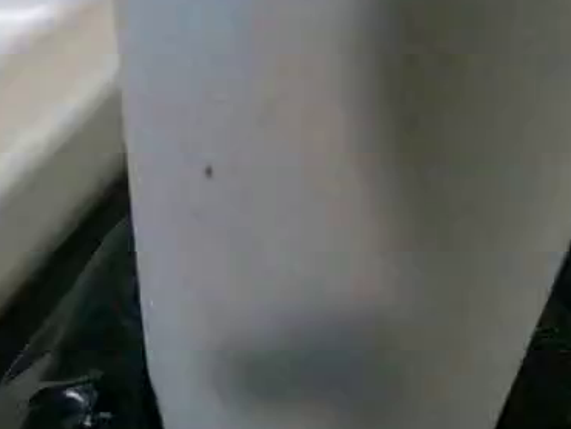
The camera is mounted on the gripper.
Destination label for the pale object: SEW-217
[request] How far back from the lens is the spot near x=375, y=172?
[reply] 4.6 centimeters
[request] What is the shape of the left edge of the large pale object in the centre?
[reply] Nearly straight
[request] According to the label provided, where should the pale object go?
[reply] To SEW-217
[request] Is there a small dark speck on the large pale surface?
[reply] Yes, there is.
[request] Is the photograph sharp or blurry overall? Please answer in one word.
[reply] Blurry
